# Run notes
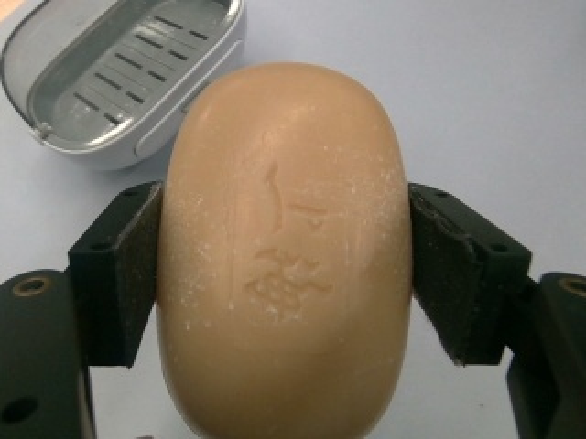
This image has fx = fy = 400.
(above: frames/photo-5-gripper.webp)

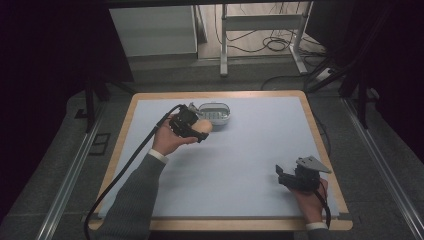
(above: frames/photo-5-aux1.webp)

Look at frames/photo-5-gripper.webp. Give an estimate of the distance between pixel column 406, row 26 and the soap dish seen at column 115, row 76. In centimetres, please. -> 18.2
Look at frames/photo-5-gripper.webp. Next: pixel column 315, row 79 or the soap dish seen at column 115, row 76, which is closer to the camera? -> pixel column 315, row 79
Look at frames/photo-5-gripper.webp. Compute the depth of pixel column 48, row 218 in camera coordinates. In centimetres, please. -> 21.6
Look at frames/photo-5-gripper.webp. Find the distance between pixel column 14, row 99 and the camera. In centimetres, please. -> 17.9
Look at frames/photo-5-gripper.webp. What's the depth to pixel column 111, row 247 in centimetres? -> 7.1
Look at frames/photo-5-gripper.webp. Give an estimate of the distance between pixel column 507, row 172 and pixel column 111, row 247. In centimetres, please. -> 22.4
